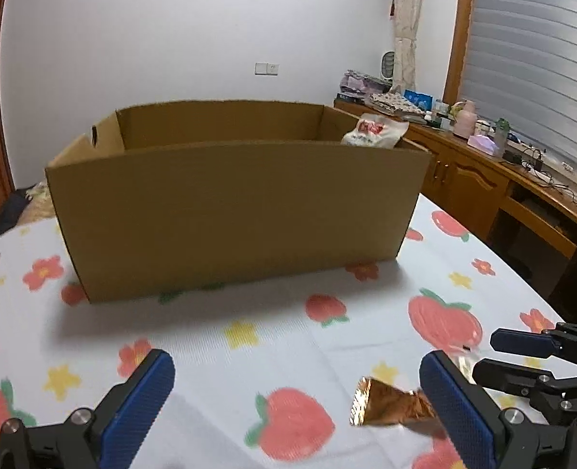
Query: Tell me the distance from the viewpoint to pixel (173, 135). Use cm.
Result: 36.9
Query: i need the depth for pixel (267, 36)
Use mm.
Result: 1753
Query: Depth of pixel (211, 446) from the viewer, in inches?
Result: 5.1
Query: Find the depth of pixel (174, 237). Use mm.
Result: 202
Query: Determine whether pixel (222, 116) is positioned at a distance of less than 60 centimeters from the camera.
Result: yep
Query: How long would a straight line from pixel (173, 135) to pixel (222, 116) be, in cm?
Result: 7.2
